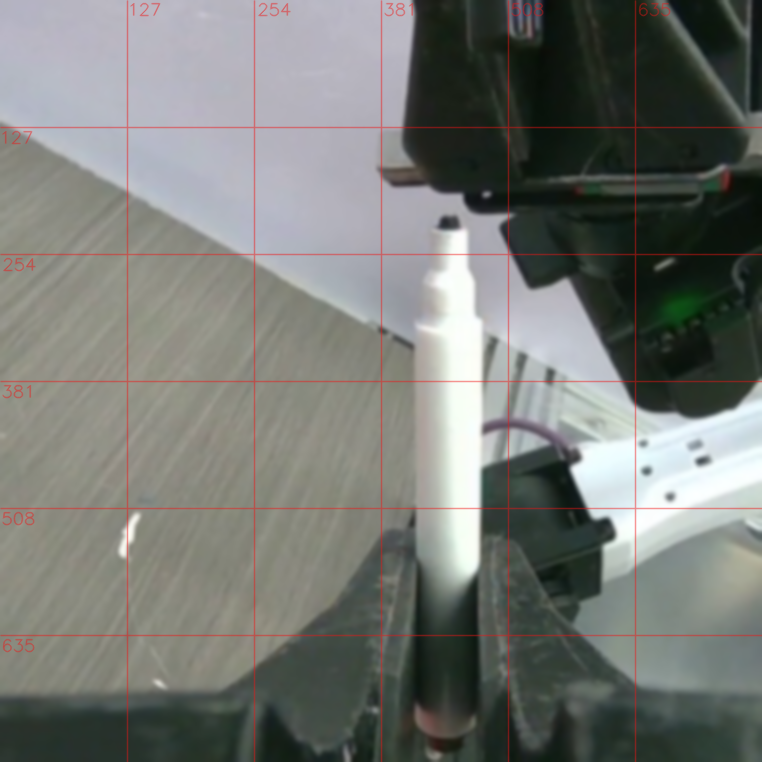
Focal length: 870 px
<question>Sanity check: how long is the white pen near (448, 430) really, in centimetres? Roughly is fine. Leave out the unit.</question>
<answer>7</answer>
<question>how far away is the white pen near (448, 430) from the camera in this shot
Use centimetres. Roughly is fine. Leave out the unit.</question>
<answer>12</answer>
